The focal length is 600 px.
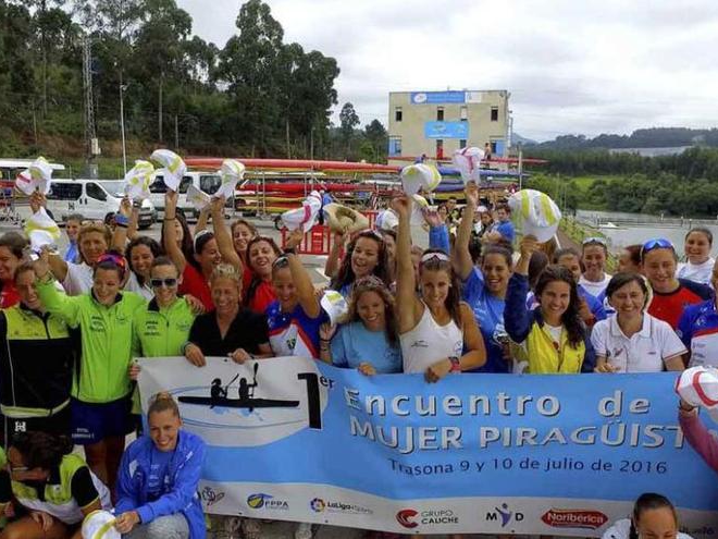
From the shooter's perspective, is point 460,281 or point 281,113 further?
point 281,113

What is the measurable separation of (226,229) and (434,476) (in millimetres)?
2202

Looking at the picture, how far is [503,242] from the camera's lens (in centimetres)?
451

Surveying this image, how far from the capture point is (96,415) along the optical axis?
343cm

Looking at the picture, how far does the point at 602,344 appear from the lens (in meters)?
3.25

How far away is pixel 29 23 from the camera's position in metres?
54.6

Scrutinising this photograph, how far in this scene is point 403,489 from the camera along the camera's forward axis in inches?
129

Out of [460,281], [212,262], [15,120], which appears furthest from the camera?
[15,120]

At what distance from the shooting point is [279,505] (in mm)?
3470

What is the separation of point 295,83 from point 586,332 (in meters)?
65.3

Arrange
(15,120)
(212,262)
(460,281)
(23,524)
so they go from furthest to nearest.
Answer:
1. (15,120)
2. (212,262)
3. (460,281)
4. (23,524)

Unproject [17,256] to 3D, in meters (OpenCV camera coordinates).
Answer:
(-2.11, -0.08, 3.72)

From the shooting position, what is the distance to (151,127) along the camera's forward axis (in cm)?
5759

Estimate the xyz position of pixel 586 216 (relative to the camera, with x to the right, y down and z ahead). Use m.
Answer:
(16.04, -3.75, 42.83)

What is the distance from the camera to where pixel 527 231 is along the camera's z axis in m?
3.37

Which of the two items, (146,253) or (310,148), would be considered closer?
(146,253)

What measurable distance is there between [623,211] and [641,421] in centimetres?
6700

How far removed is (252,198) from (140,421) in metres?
23.7

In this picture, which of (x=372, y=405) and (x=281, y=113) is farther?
(x=281, y=113)

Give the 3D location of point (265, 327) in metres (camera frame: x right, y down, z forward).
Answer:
(-0.54, 0.34, 3.51)

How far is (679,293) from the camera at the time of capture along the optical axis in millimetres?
3775

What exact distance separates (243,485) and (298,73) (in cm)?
6546

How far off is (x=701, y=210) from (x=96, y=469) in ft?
203
